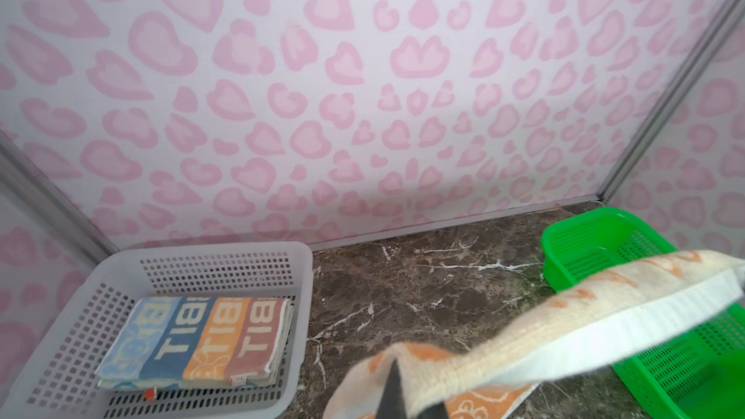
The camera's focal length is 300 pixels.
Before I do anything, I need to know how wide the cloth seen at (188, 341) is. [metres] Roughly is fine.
0.14 metres
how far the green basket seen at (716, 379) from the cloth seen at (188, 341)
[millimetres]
912 millimetres
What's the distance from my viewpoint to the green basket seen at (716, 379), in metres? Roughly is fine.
0.52 metres
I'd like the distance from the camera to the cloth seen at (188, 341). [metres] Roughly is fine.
0.48 metres
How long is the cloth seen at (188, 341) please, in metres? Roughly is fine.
0.26 metres
